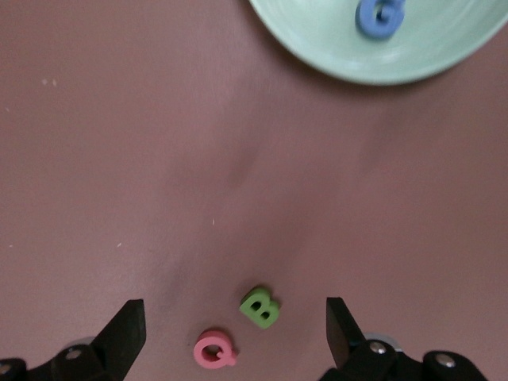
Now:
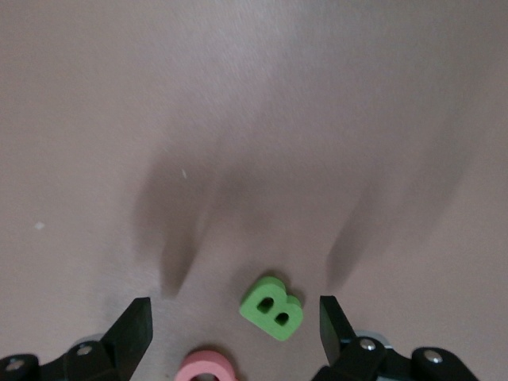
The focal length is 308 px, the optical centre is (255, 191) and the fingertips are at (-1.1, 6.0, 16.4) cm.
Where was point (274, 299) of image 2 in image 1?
[261, 303]
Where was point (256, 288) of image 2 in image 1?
[251, 295]
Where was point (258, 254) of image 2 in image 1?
[255, 273]
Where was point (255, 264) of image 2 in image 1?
[252, 279]
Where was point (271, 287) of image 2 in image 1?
[260, 295]
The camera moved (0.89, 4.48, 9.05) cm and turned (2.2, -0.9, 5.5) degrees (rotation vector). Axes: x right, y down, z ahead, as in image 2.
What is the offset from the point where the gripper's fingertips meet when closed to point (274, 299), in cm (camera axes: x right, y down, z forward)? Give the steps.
In image 1: (261, 303)
Lens distortion: small
Corrected for the turn = (261, 303) rotated by (-2.2, 0.9, -5.5) degrees = (277, 315)
Shift in y = 315 - 299 = 16 px
Pixels from centre = 315 - 191 = 124 px
Depth = (focal length × move down - pixels from centre × move ahead) / shift = (308 × 4.48 - 124 × 9.05) / 16 = (1379.84 - 1122.2) / 16 = 257.64 / 16 = 16.1 cm
Right of the camera = (x - centre x) × depth / focal length = (274 - 255) × 16.1 / 308 = 1.0 cm
Down from the camera = (y - centre y) × depth / focal length = (299 - 191) × 16.1 / 308 = 5.6 cm
From the fingertips = (right, down, depth) - fingertips = (1.0, 5.6, 16.1) - (-1.1, 6.0, 16.4) = (2.1, -0.4, -0.3) cm
Would the fingertips close on that exact spot? maybe
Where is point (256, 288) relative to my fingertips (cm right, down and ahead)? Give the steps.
In image 1: (251, 295)
Lens distortion: small
Corrected for the turn = (251, 295) rotated by (-2.2, 0.9, -5.5) degrees = (267, 308)
Shift in y = 308 - 288 = 20 px
Pixels from centre = 308 - 191 = 117 px
Depth = (focal length × move down - pixels from centre × move ahead) / shift = (308 × 4.48 - 117 × 9.05) / 20 = (1379.84 - 1058.85) / 20 = 320.99 / 20 = 16.0 cm
Right of the camera = (x - centre x) × depth / focal length = (256 - 255) × 16.0 / 308 = 0.1 cm
Down from the camera = (y - centre y) × depth / focal length = (288 - 191) × 16.0 / 308 = 5.0 cm
From the fingertips = (right, down, depth) - fingertips = (0.1, 5.0, 16.0) - (-1.1, 6.0, 16.4) = (1.2, -1.0, -0.4) cm
Would the fingertips close on that exact spot? yes
